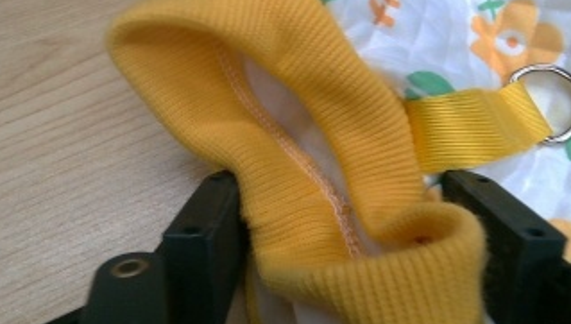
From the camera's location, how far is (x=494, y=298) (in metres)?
0.07

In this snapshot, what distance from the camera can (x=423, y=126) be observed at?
3.41 inches

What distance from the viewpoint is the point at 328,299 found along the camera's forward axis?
0.06 meters

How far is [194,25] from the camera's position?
0.234 feet

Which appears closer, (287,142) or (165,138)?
(287,142)

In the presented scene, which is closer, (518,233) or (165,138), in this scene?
(518,233)

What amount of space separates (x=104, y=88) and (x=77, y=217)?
4.2cm

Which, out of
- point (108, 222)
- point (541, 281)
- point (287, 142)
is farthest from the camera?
point (108, 222)

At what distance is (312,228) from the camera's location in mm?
79

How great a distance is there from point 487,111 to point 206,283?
0.07 m

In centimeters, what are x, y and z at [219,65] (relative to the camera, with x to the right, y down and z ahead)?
(-1.4, -2.0, 8.3)

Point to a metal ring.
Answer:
(552, 102)

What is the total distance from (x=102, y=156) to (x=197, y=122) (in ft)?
0.16

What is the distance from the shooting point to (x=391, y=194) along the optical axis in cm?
7.7

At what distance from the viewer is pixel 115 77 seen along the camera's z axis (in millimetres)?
129

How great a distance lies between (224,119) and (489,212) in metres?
0.06

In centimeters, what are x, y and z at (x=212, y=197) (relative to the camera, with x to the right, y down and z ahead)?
(-1.5, 0.7, 7.9)

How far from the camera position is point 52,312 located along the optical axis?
3.91 inches
